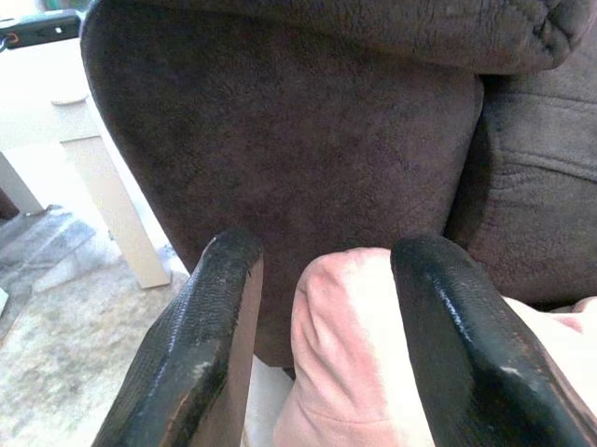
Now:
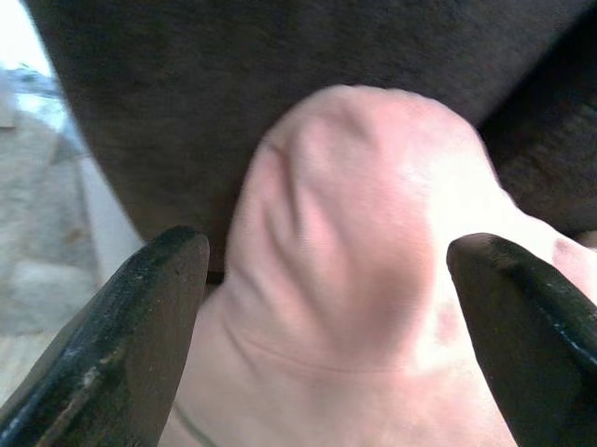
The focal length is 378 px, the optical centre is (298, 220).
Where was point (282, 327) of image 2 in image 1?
[321, 396]
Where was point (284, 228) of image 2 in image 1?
[310, 335]
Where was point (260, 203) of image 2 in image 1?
[299, 322]
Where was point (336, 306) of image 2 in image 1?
[341, 378]
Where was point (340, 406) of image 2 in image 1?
[361, 444]
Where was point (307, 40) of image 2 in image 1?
[301, 234]
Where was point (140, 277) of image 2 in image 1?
on the gripper
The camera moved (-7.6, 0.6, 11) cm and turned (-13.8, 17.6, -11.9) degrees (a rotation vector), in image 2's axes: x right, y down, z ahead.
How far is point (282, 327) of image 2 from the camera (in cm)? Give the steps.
In image 1: (321, 396)
Lens distortion: small
Corrected for the turn = (321, 396) rotated by (13.8, -17.6, 11.9) degrees = (179, 288)
Shift in x = 179 − 282 = -103 px
Pixels from centre = 179 − 298 = -119 px
Depth = (focal length × move right − pixels from centre × move ahead) / shift = (378 × (-7.6) − (-119) × 11) / (-103) = (-2872.8 − (-1309)) / (-103) = -1563.8 / (-103) = 15.2 cm
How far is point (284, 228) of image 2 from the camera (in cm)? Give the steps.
In image 1: (310, 335)
Lens distortion: small
Corrected for the turn = (310, 335) rotated by (13.8, -17.6, 11.9) degrees = (178, 231)
Shift in x = 178 − 284 = -106 px
Pixels from centre = 178 − 298 = -120 px
Depth = (focal length × move right − pixels from centre × move ahead) / shift = (378 × (-7.6) − (-120) × 11) / (-106) = (-2872.8 − (-1320)) / (-106) = -1552.8 / (-106) = 14.6 cm
